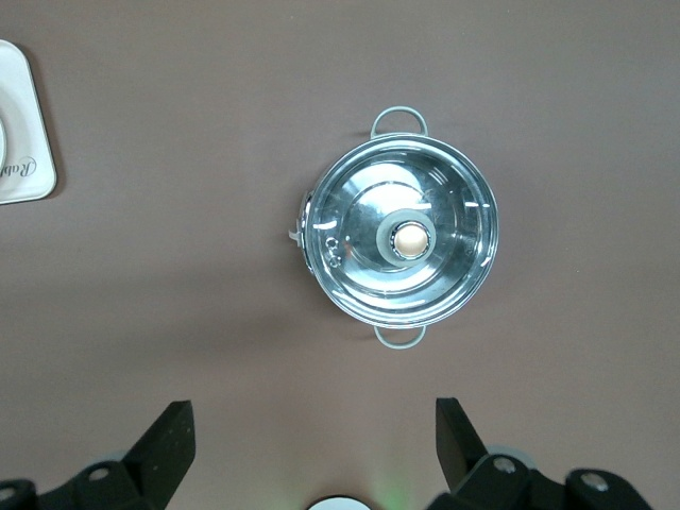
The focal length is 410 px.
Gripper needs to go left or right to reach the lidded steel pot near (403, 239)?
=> The lidded steel pot near (403, 239) is positioned to the gripper's right.
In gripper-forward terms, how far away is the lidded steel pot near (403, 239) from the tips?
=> Looking down the gripper's axis, the fingertips are behind the lidded steel pot near (403, 239) by 300 mm.
